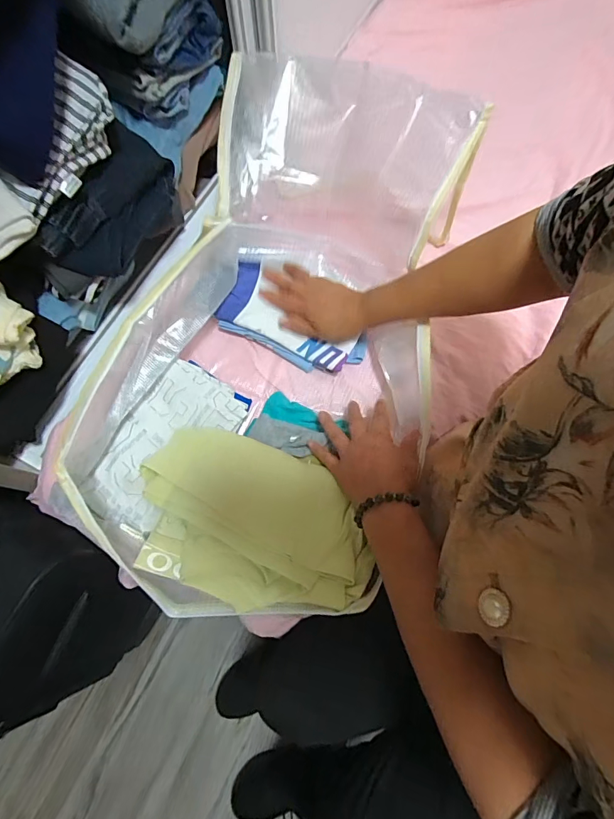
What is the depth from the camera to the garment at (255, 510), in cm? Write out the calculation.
Edges: (144, 491), (375, 569)
Actual size across the line of sight ≈ 26.3 cm
Size in pixels = √((375 - 144)² + (569 - 491)²) = 244 px
Focal length ≈ 400 px
Depth = focal length × actual size / size in pixels = 400 × 26.3 / 244 = 43.1 cm
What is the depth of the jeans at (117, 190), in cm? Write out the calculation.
Edges: (154, 149), (68, 271)
Actual size across the line of sight ≈ 19.8 cm
Size in pixels = √((154 - 68)² + (271 - 149)²) = 149 px
Depth = focal length × actual size / size in pixels = 400 × 19.8 / 149 = 53.2 cm
